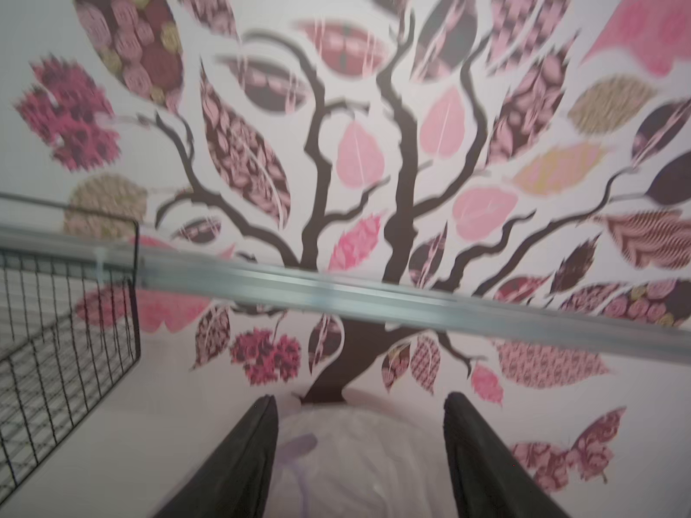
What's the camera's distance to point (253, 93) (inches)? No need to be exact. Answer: Looks like 10 in.
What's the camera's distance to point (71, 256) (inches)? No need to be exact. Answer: Looks like 10 in.
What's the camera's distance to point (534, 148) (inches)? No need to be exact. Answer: Looks like 11 in.
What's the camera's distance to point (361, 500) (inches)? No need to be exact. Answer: Looks like 13 in.
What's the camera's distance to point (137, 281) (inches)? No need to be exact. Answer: Looks like 11 in.
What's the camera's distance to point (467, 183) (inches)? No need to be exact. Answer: Looks like 11 in.
